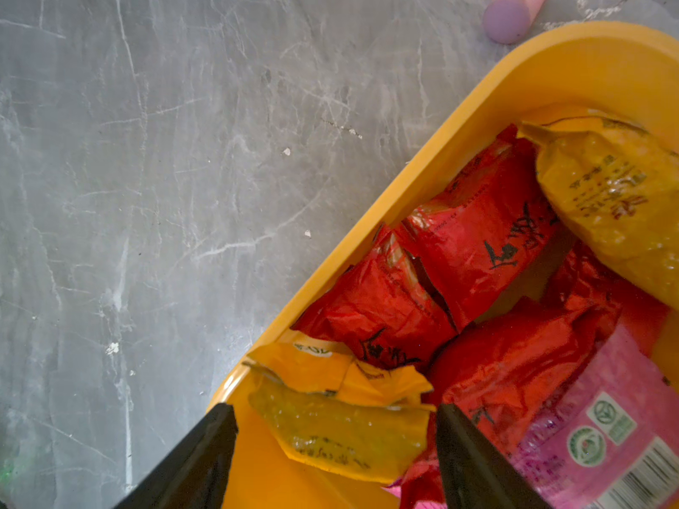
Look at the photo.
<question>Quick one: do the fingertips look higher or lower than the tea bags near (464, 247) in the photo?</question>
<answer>lower</answer>
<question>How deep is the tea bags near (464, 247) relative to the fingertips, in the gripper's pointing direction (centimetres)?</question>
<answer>5.3 centimetres</answer>
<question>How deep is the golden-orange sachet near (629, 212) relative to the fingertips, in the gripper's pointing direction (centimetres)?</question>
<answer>3.6 centimetres</answer>
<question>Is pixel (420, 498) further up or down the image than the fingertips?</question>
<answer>down</answer>
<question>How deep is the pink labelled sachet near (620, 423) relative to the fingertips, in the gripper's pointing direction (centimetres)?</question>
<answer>0.9 centimetres</answer>
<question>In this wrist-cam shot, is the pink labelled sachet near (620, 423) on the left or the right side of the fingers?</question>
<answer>right</answer>
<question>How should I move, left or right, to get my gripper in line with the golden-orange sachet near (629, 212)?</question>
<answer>right</answer>
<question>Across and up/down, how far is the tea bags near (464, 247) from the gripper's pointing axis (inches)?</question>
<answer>2.3 inches right, 1.4 inches up</answer>
